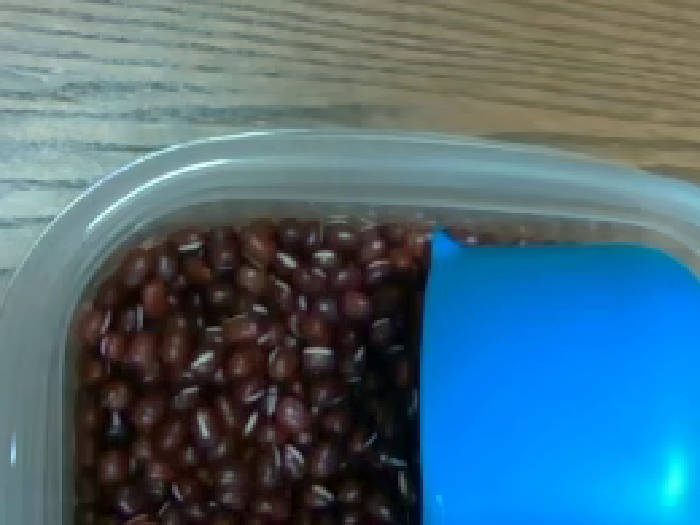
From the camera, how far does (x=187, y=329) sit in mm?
169

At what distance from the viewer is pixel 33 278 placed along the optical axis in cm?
13.9

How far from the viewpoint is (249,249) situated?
173 mm

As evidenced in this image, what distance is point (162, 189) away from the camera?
0.14 metres

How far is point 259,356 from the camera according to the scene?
0.17 metres

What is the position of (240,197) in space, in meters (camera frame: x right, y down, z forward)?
(-0.018, -0.011, 0.154)

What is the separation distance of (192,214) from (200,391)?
0.03 meters

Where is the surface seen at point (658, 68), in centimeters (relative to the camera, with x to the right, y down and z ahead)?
(9.4, -5.9, 26.1)

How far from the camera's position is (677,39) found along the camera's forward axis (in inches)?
10.36

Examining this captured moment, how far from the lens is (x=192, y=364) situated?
16.8 centimetres

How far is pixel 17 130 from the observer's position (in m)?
0.21

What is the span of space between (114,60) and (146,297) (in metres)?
0.07

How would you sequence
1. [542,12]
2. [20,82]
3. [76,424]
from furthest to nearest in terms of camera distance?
[542,12] > [20,82] > [76,424]

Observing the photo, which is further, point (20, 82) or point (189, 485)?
point (20, 82)

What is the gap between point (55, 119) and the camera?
0.684ft

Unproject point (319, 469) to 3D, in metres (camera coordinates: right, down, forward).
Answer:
(-0.006, 0.041, 0.171)

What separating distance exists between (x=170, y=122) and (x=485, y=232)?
82 millimetres

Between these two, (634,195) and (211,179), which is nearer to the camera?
(211,179)

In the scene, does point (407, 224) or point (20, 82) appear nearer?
point (407, 224)

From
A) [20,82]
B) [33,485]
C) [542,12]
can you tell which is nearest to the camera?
[33,485]

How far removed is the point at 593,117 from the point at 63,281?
16.8 cm

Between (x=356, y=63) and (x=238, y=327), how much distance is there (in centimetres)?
9.2

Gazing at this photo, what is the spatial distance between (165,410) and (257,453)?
19mm
